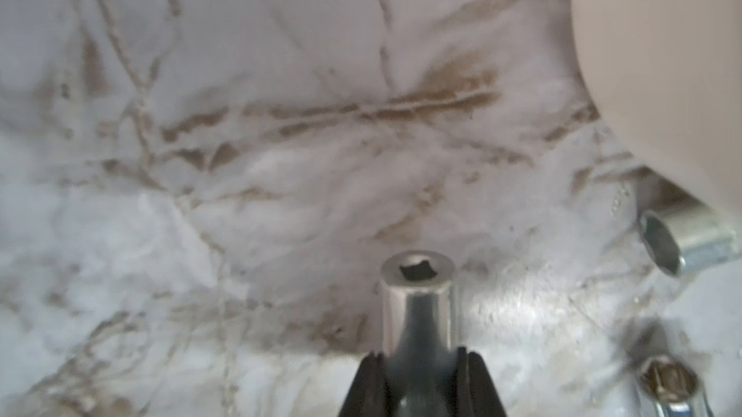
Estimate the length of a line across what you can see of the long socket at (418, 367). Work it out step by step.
Actual size ≈ 1.4 cm
Edge pixels: (385, 369), (455, 366)
Size in the image = √((455 − 385)² + (369 − 366)²) = 70 px
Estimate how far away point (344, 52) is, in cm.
8.6
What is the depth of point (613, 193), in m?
0.095
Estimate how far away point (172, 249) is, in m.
0.096
